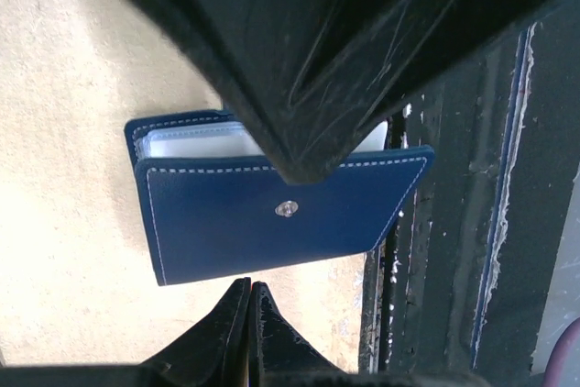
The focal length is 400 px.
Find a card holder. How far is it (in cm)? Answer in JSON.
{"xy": [235, 222], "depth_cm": 15.0}
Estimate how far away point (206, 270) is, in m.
0.166
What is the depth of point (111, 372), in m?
0.033
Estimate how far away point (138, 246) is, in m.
0.182
